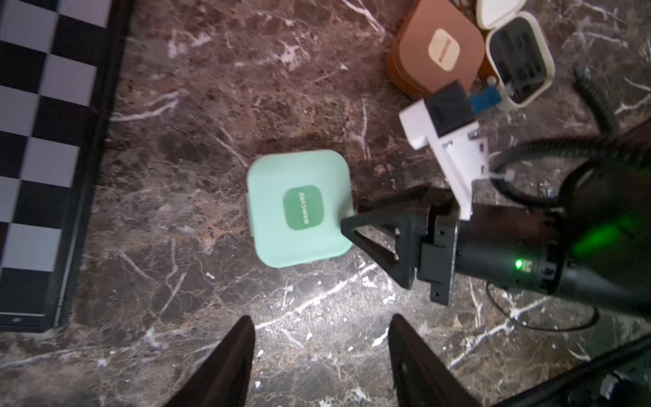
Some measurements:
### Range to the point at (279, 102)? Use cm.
25.3 cm.

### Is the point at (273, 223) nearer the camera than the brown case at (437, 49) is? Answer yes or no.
Yes.

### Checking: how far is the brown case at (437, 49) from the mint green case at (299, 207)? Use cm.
24.1 cm.

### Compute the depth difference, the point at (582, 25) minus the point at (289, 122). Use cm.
12.1 cm.

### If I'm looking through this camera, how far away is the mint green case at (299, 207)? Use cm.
22.9 cm.

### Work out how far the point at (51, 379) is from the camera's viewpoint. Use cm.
20.1 cm.

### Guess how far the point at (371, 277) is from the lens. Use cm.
27.9 cm.

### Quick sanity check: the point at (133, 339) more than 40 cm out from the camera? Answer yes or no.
No.

